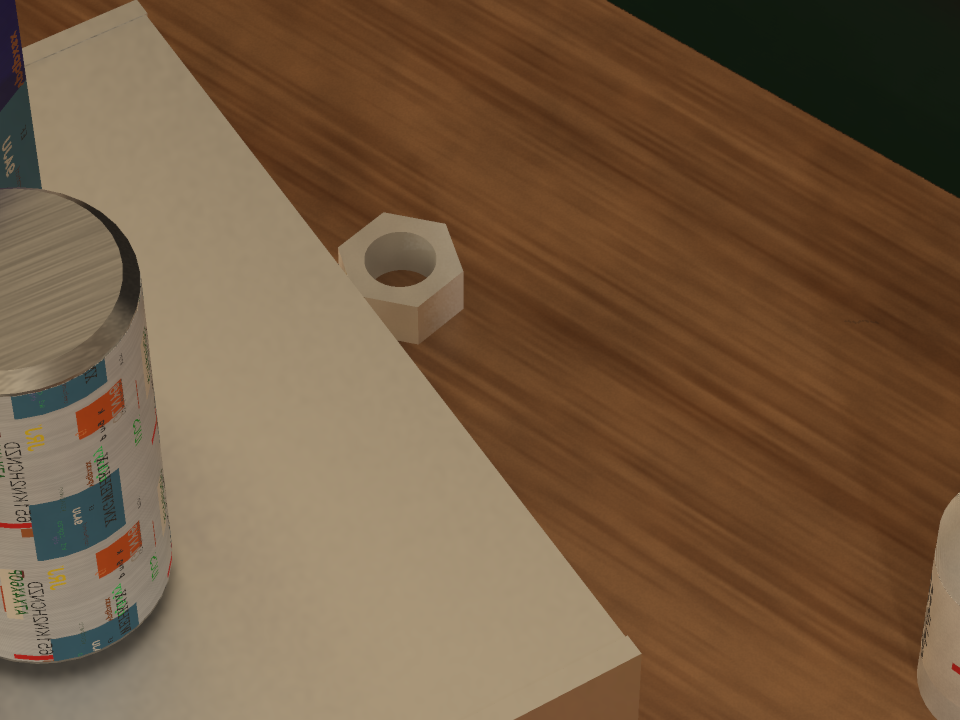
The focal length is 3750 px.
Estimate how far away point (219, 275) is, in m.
1.073
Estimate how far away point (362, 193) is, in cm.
133.2
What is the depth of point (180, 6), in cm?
139.0
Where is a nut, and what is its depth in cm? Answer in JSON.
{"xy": [409, 253], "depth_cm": 130.2}
